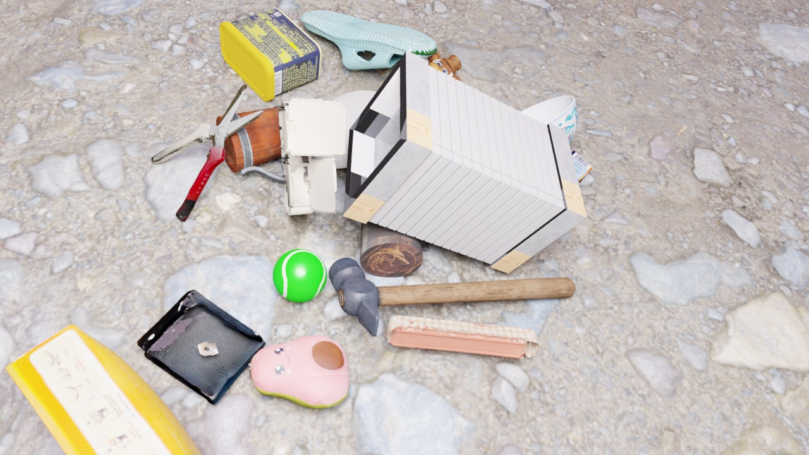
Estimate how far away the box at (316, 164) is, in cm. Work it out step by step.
Edge pixels: (312, 98), (317, 212)
True size across the line of sight ≈ 14.2 cm
Size in pixels = √((317 - 312)² + (212 - 98)²) = 114 px
Focal length ≈ 580 px
Distance from the camera = focal length · true size / size in pixels = 580 · 14.2 / 114 = 72.2 cm
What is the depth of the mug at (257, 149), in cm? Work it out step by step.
Edge pixels: (278, 106), (278, 182)
True size across the line of sight ≈ 10.8 cm
Size in pixels = 182 - 106 = 76 px
Distance from the camera = focal length · true size / size in pixels = 580 · 10.8 / 76 = 82.4 cm
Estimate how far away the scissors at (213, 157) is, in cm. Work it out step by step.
Edge pixels: (260, 110), (181, 221)
True size across the line of sight ≈ 18.1 cm
Size in pixels = √((260 - 181)² + (221 - 110)²) = 136 px
Distance from the camera = focal length · true size / size in pixels = 580 · 18.1 / 136 = 77.2 cm
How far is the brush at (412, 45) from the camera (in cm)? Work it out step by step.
Edge pixels: (387, 25), (435, 52)
True size across the line of sight ≈ 9.7 cm
Size in pixels = √((435 - 387)² + (52 - 25)²) = 55 px
Distance from the camera = focal length · true size / size in pixels = 580 · 9.7 / 55 = 102.3 cm
